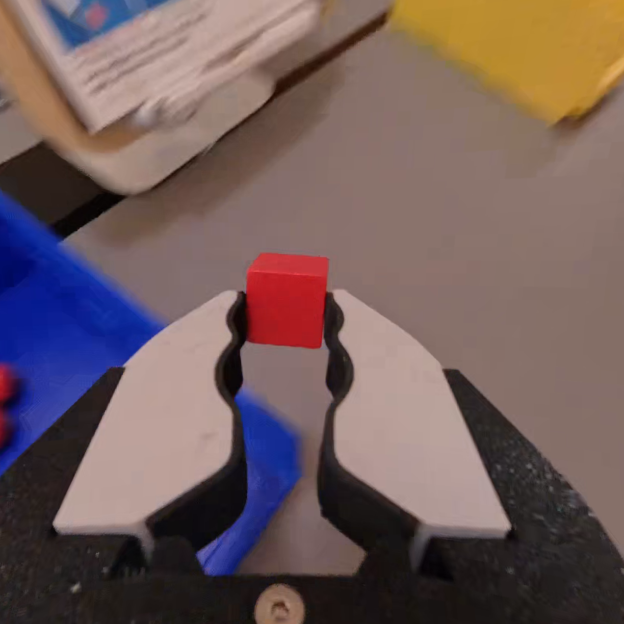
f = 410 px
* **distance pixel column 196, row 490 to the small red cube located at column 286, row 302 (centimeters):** 7.4
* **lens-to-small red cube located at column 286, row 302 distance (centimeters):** 12.9
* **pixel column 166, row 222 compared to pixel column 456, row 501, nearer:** pixel column 456, row 501
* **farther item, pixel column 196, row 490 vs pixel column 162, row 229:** pixel column 162, row 229
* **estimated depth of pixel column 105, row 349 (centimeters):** 30.9
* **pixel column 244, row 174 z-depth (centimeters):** 42.4
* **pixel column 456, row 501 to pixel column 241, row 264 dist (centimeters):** 32.6
